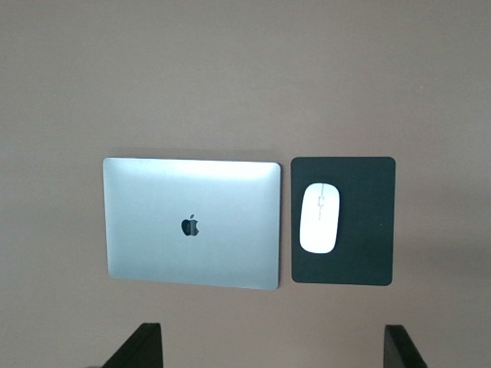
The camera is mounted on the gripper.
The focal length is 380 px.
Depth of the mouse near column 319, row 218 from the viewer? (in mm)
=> 600 mm.
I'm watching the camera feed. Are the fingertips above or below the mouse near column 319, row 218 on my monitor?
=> Below.
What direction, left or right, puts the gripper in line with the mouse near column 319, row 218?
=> Right.
